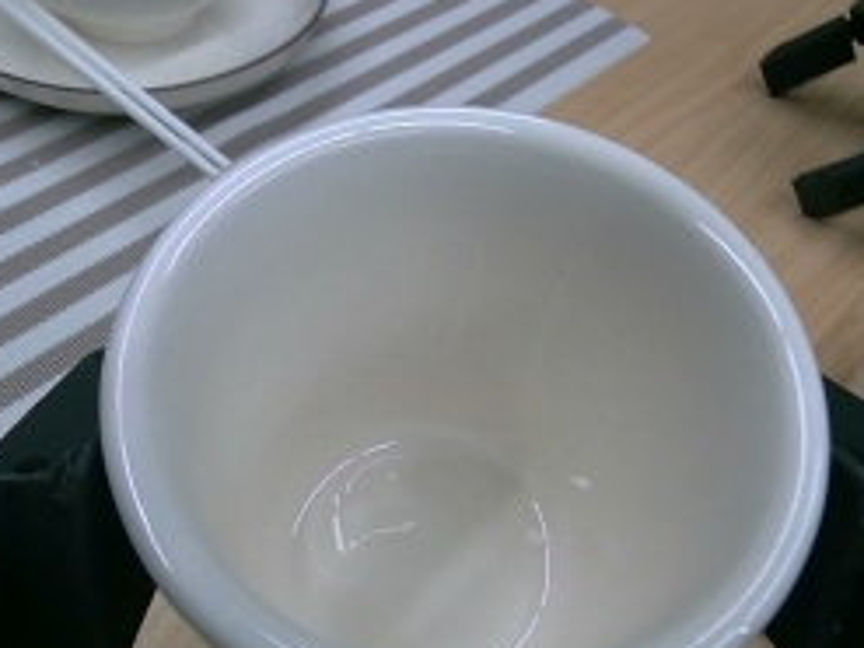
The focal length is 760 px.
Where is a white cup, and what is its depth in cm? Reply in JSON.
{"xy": [459, 411], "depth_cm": 12.9}
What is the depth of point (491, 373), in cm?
12.1
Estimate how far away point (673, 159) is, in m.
0.36
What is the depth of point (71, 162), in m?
0.31
